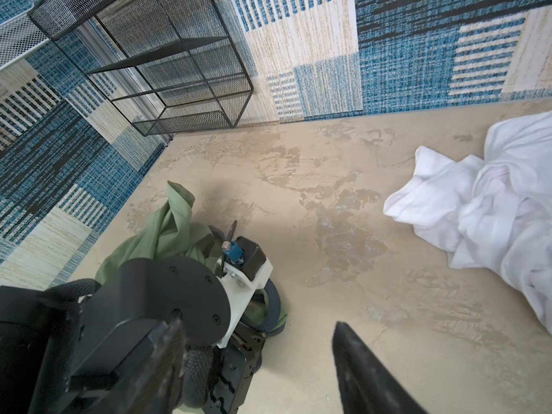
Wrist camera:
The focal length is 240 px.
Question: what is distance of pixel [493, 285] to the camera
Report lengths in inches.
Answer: Maybe 10.7 in.

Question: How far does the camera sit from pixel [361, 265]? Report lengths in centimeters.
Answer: Its depth is about 32.8 cm.

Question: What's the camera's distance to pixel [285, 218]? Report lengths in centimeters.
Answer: Close to 41.5 cm.

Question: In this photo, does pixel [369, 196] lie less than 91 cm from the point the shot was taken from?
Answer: Yes.

